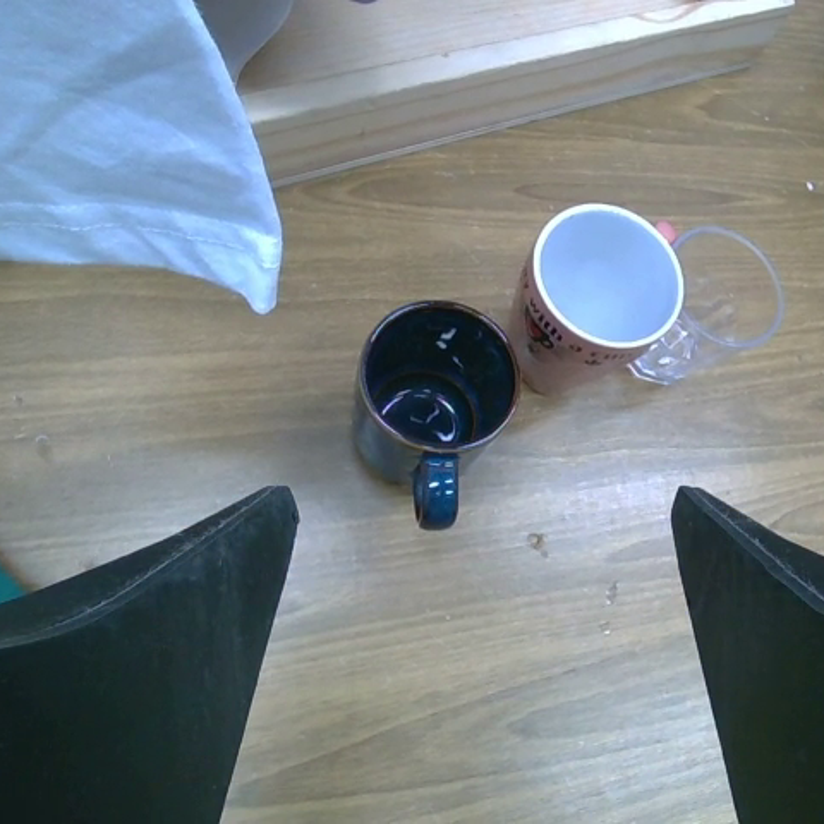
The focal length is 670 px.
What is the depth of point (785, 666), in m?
0.09
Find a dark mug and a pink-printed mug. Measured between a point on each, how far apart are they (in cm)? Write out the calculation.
Dark mug: pixel (440, 381), depth ≈ 32.5 cm
Pink-printed mug: pixel (599, 296), depth ≈ 32.9 cm
Difference in the image plane ≈ 8.8 cm
Depth difference = 32.9 - 32.5 = 0.4 cm
Total distance = √(difference in the image plane² + depth difference²) = √(8.8² + 0.4²) = 8.8 cm
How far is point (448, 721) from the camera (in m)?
0.30
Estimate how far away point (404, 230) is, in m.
0.36
